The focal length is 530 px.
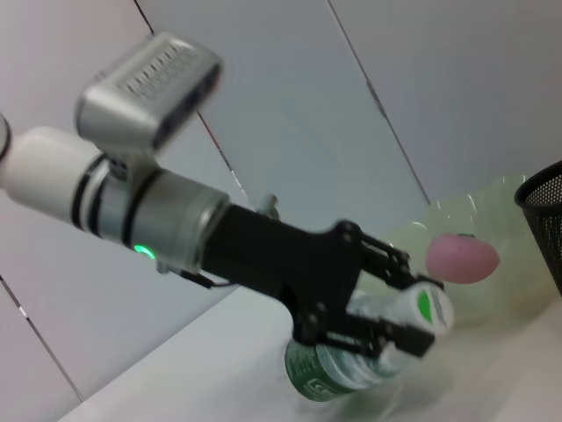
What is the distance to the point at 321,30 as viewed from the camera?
25.21 inches

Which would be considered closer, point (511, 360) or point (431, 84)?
point (511, 360)

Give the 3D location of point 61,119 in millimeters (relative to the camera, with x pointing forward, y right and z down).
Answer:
(840, -353, -146)

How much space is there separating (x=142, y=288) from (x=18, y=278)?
18.3 centimetres

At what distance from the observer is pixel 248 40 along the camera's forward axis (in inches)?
29.61

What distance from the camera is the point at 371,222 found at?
2.483 feet

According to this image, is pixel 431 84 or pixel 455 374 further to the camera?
pixel 431 84

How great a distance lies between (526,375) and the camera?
35.4cm

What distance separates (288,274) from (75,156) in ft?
0.498

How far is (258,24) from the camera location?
0.717 meters

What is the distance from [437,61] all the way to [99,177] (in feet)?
1.224

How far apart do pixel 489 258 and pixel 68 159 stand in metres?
0.355

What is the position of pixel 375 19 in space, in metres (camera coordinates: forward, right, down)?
(0.578, 0.096, -0.208)

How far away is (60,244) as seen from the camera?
0.822m

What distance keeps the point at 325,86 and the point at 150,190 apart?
40.9 cm

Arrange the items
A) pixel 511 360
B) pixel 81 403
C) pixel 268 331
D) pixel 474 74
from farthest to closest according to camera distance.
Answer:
pixel 81 403, pixel 268 331, pixel 474 74, pixel 511 360

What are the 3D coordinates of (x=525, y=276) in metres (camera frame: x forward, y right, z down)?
(0.454, 0.202, 0.054)

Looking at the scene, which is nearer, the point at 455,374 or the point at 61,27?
the point at 455,374

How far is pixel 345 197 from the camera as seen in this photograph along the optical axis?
77.0cm

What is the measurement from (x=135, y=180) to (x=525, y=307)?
31.7 centimetres

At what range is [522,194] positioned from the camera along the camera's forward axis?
0.357 metres

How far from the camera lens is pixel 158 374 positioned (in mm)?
739

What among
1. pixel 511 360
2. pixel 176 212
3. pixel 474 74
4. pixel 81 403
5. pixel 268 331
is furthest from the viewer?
pixel 81 403
